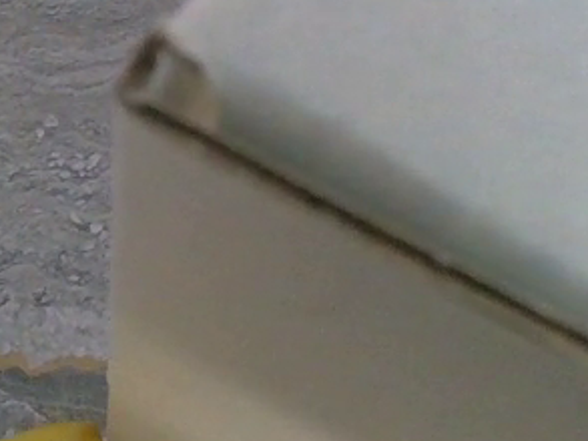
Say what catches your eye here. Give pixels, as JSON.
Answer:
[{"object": "paper box", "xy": [400, 347]}]

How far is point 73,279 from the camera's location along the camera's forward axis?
0.496 feet

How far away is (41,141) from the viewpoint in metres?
0.160

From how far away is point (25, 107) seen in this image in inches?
6.36

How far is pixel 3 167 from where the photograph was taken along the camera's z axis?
156 mm

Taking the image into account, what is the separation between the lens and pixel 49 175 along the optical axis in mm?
157

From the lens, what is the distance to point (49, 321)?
0.147 m

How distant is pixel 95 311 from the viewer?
0.492 ft

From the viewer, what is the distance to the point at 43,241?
152mm
